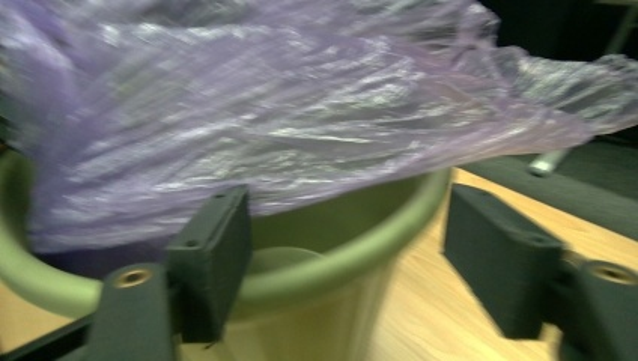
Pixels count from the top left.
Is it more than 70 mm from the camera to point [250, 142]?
Yes

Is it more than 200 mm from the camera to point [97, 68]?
No

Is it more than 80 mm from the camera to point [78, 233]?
Yes

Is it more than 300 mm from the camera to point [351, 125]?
No

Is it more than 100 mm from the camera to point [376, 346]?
Yes

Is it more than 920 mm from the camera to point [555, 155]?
Yes

